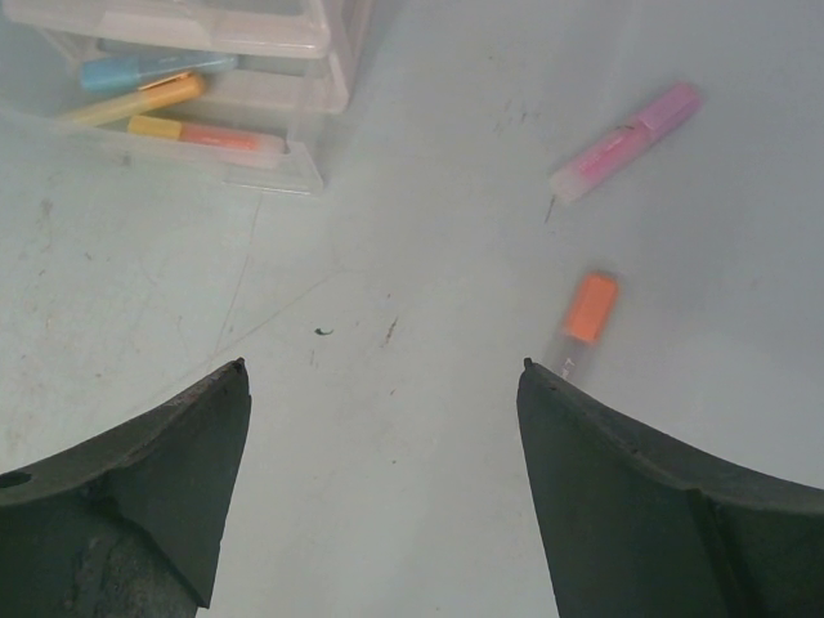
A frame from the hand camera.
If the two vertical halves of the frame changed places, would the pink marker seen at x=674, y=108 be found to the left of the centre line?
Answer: Yes
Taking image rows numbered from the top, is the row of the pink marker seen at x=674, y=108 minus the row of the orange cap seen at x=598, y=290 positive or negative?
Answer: Negative
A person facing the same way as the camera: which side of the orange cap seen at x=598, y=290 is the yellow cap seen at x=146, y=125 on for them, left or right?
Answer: Left
